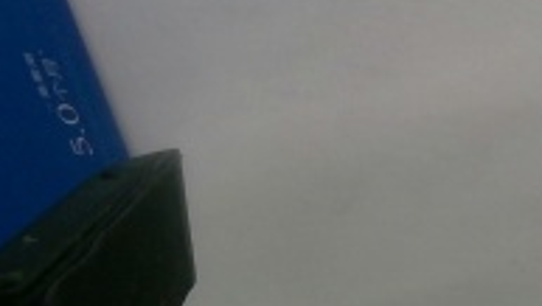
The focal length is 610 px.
Pixel (470,268) or pixel (46,186), which one's closer?
[A] pixel (470,268)
[B] pixel (46,186)
B
How far away does pixel (397,279) sit from the point where this was shot?
[A] 220mm
[B] 28mm
[C] 111mm
[D] 56mm
A
Please tell me whether pixel (71,259) or pixel (537,242) is farther from the camera.
[A] pixel (71,259)
[B] pixel (537,242)
B
Guess how far pixel (68,1) is from the lens.
[A] 125mm
[B] 222mm
[C] 70mm
B
Compute the depth of pixel (436,225) in camera coordinates.
[A] 214mm
[B] 345mm
A
How far apart, point to point, are pixel (470,268) and pixel (68,1)?
[A] 79mm
[B] 169mm
B
